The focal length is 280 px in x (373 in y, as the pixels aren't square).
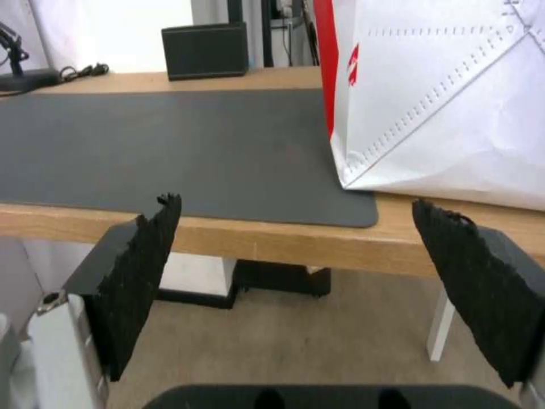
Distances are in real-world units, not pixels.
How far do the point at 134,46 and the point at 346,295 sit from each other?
3.876ft

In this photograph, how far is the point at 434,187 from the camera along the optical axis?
213mm

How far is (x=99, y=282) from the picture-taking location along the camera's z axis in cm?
7.3

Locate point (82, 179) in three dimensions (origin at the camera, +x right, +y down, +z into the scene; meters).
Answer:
(-0.207, -0.021, 0.296)

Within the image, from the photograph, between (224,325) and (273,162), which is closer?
(273,162)

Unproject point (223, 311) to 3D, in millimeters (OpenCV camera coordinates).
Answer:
(-239, 377, 1325)

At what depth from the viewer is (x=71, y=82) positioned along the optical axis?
0.787m

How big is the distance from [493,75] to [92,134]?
472 mm

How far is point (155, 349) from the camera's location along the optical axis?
46.53 inches

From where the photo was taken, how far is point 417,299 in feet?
4.387

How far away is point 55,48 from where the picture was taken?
93.5cm

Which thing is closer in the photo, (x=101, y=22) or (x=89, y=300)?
(x=89, y=300)

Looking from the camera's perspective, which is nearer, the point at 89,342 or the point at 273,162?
the point at 89,342

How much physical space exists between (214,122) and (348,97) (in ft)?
0.826

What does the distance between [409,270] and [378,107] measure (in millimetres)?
95

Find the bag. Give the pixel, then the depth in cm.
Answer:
(443, 103), 19.2 cm

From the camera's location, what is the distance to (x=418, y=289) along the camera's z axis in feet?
4.533

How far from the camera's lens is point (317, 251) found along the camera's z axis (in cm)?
21.5
